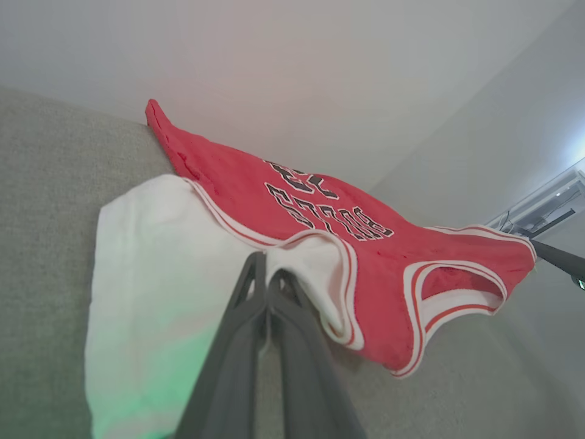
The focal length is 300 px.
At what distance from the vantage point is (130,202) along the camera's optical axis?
18.5cm

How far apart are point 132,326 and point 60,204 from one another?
83mm

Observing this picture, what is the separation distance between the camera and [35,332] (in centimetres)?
11.3

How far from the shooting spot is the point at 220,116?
46.9cm

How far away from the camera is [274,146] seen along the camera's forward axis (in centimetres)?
55.4

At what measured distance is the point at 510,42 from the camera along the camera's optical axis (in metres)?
0.57

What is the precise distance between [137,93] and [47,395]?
396mm

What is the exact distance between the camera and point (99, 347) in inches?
4.82

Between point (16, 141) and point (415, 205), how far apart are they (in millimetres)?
919

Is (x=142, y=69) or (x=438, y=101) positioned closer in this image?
(x=142, y=69)

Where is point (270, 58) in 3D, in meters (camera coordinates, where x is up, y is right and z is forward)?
(0.228, -0.032, 0.429)

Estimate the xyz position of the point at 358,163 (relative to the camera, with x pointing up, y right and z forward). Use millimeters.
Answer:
(124, 144, 678)

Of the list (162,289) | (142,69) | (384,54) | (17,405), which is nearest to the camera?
(17,405)

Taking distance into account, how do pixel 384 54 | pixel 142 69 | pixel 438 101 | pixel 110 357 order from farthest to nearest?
pixel 438 101
pixel 384 54
pixel 142 69
pixel 110 357

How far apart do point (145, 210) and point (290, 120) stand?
38.6cm

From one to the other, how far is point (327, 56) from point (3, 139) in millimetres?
420

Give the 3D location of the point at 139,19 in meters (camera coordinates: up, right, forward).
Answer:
(0.232, -0.176, 0.336)

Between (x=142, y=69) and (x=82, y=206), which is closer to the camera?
(x=82, y=206)

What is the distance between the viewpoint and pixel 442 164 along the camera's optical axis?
80.1cm

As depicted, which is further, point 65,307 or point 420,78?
point 420,78

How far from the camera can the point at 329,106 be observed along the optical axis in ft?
1.75

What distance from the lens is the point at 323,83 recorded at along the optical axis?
49.4 cm

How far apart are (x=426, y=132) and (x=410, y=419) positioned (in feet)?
2.01
